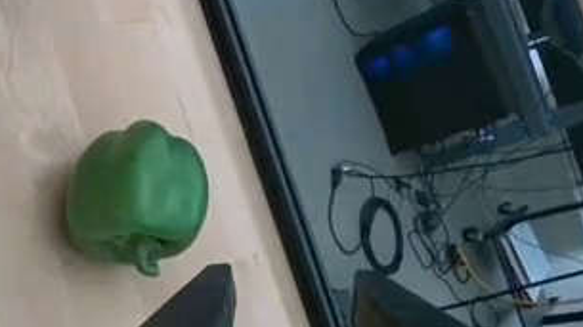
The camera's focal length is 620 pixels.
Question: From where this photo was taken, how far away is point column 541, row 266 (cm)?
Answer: 307.6 centimeters.

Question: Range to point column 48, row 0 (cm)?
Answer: 40.3 centimeters.

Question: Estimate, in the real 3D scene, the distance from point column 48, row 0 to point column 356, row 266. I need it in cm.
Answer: 184.5 centimeters.

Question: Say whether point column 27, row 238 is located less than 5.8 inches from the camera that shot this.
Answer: No.

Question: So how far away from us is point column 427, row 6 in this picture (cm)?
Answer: 293.0 centimeters.

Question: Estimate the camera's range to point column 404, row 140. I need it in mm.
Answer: 2574 millimeters.

